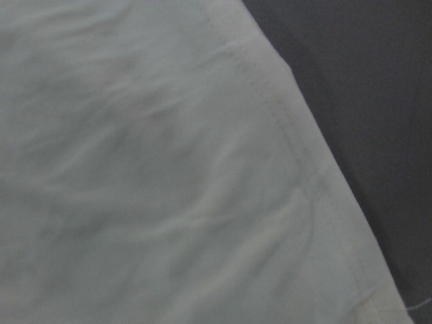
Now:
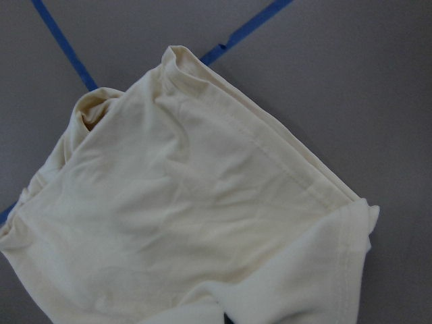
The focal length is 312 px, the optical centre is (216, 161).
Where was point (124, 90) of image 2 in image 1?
out of view
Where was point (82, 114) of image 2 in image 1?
out of view
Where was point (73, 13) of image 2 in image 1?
out of view
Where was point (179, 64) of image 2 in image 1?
out of view
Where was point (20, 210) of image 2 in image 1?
out of view
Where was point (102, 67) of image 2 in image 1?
out of view
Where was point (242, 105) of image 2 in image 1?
out of view
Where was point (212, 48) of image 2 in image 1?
out of view
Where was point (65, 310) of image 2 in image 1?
out of view
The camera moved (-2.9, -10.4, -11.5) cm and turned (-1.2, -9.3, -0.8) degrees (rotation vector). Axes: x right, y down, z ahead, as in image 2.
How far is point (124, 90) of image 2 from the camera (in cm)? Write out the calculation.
In image 1: out of view, so can't triangulate
Depth: about 30.7 cm
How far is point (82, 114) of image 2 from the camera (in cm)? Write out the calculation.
In image 1: out of view, so can't triangulate
Depth: about 29.5 cm
